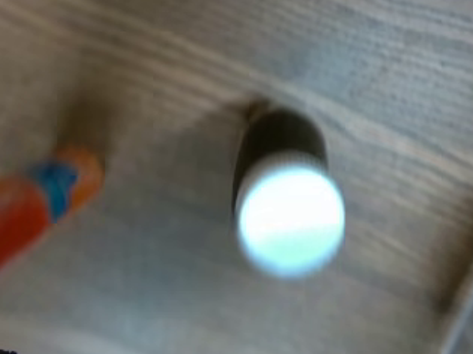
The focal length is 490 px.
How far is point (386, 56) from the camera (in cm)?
22.6
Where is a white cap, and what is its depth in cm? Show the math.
Pixel: (290, 210)
Edge pixels: (236, 216), (344, 216)
Span in the image = 344 - 236 = 108 px
Real span ≈ 2.9 cm
Distance = focal length · real span / span in the image = 490 · 2.9 / 108 = 13.2 cm
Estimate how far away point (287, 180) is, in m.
0.127
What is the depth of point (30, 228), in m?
0.158
